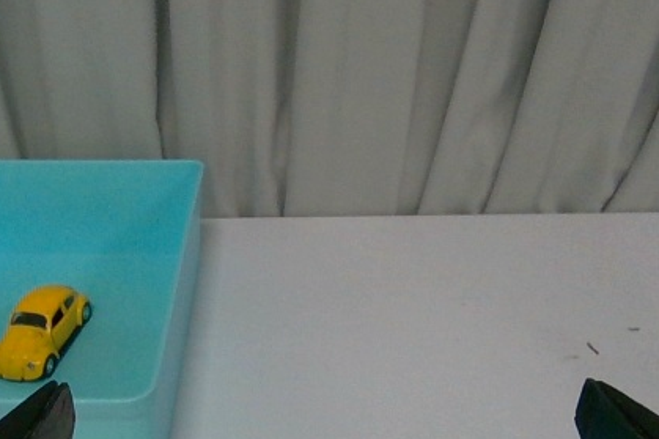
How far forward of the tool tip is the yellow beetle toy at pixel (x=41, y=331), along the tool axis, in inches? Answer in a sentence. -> Only counting the approach direction, the yellow beetle toy at pixel (x=41, y=331) is forward of the fingertip plane by 11.2 inches.
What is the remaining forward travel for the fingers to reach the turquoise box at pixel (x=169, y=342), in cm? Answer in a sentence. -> The fingertips would draw even with the turquoise box at pixel (x=169, y=342) after a forward move of 21.2 centimeters.
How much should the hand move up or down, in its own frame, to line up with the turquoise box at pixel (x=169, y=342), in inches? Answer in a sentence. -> In gripper coordinates, the vertical correction needed to align with the turquoise box at pixel (x=169, y=342) is 6.1 inches down.
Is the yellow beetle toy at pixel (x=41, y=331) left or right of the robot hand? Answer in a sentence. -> Relative to the gripper, the yellow beetle toy at pixel (x=41, y=331) is on the left.
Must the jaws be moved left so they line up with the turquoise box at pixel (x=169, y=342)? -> Yes.
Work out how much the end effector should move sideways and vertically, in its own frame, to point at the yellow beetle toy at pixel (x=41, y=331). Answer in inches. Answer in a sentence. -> To line the gripper up with the yellow beetle toy at pixel (x=41, y=331) in its own frame, it should move 6.5 inches to the left and 8.0 inches down.
